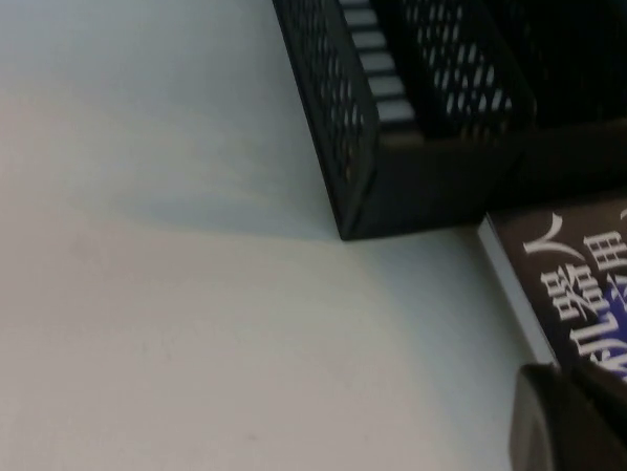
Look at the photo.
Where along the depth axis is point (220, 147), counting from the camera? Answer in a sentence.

From the lens, point (220, 147) is about 424 mm away.

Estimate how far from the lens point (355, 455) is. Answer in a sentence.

The range from the camera to point (355, 455) is 323 mm.

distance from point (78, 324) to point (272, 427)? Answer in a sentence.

distance from point (78, 324) to point (272, 427) is roughly 119 mm

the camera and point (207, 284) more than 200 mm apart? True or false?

True

